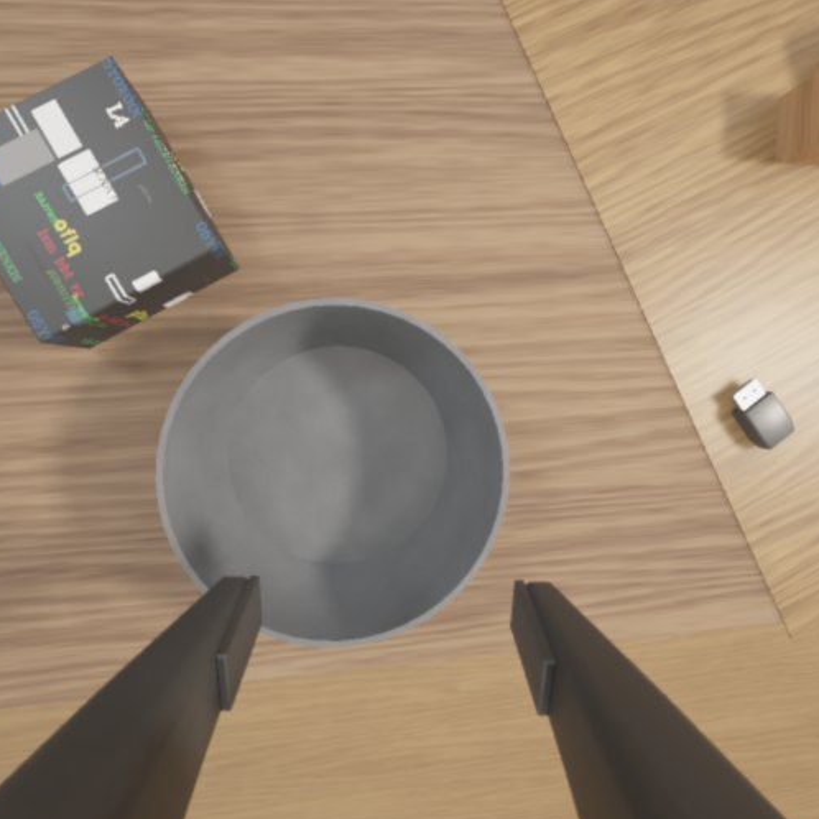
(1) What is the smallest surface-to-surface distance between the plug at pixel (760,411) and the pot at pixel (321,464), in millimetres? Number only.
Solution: 132
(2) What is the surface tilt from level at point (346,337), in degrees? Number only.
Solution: 64
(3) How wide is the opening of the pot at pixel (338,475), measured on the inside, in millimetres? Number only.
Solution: 124
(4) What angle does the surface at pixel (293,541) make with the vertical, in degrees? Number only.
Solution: 90
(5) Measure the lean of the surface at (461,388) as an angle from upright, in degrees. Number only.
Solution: 9
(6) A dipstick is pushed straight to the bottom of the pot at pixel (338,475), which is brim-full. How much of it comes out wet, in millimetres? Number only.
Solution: 51
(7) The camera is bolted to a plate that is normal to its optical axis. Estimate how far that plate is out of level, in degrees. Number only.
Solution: 8
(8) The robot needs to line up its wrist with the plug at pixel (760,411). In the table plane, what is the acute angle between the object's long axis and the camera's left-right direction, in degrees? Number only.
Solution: 53
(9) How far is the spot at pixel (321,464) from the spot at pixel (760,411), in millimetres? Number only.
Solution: 214
